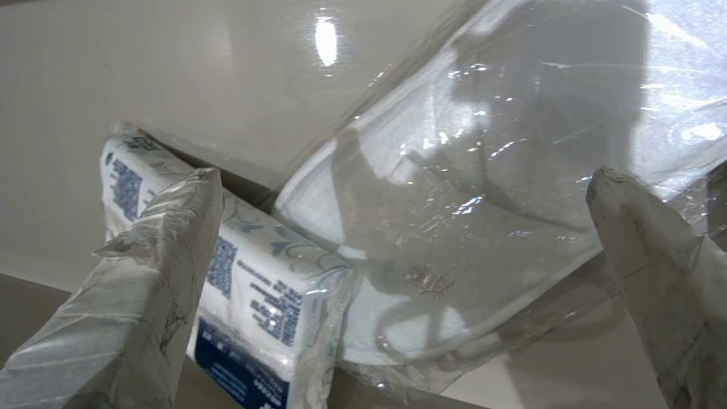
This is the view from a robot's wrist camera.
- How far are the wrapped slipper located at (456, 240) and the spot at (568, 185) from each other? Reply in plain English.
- My estimate is 4.8 cm.
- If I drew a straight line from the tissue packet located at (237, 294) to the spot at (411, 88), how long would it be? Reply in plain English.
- roughly 12.3 cm
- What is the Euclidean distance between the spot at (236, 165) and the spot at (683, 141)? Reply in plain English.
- About 22.4 cm.
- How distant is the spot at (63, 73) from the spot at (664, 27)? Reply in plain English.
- That's roughly 35.9 cm.
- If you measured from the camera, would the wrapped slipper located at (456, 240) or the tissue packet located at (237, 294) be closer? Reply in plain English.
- Should be the wrapped slipper.
